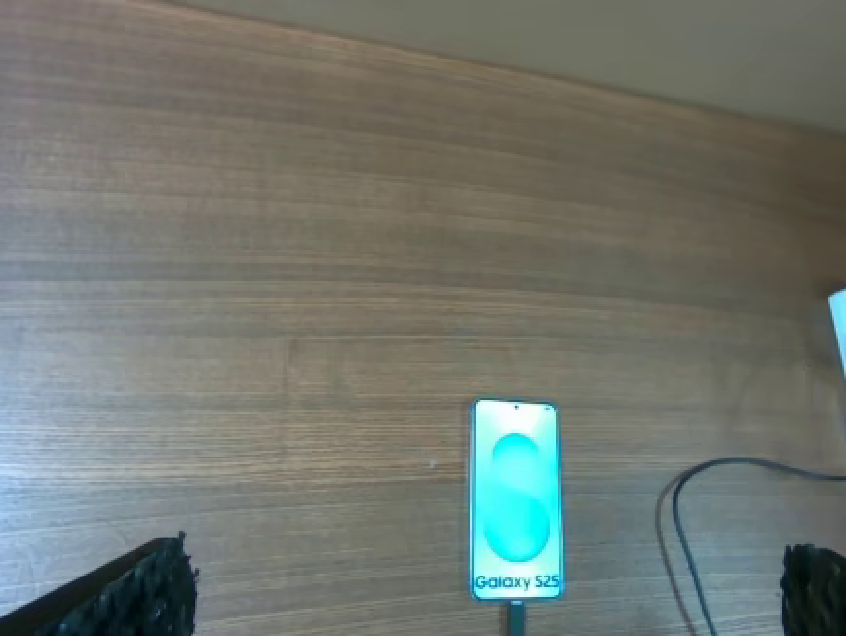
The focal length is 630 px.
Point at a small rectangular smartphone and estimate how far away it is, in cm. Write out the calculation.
Pixel: (513, 455)
Endpoints: (517, 400), (517, 599)
Size in pixels = 599 - 400 = 199 px
Real size ≈ 14.6 cm
Depth = focal length × real size / size in pixels = 630 × 14.6 / 199 = 46.2 cm
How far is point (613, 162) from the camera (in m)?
0.615
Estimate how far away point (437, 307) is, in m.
0.507
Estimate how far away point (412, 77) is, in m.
0.566
